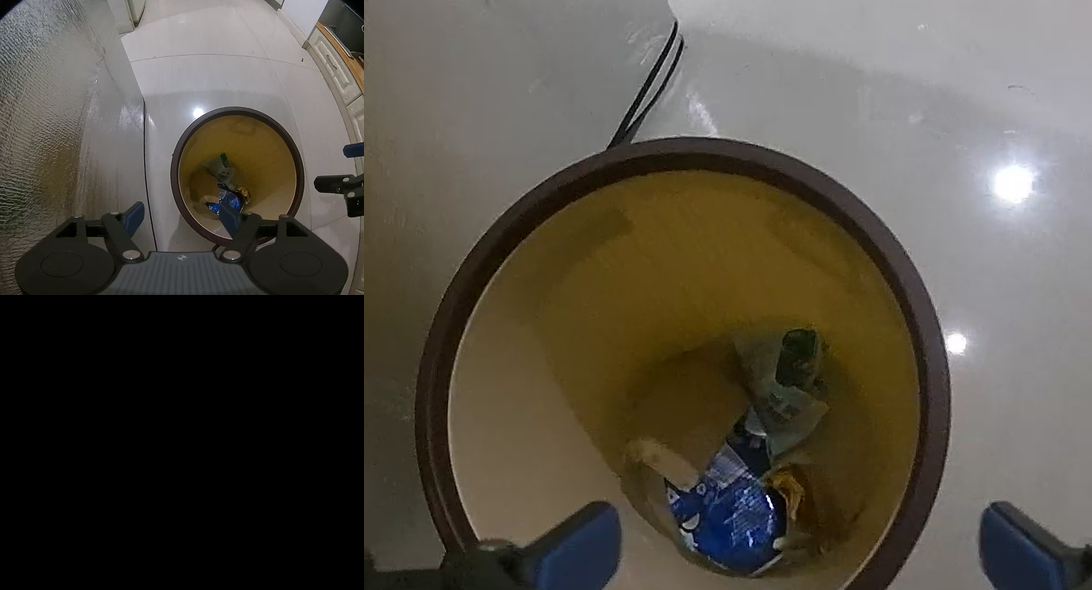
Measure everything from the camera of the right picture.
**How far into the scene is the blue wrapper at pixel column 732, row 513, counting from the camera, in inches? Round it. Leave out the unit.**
18

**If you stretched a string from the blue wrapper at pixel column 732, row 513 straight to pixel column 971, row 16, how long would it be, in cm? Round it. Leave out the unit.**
53

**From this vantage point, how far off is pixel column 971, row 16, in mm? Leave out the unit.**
609

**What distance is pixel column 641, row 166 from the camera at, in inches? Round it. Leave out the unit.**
13

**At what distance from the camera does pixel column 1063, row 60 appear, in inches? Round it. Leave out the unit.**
23

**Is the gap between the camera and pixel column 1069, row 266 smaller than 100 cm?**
yes

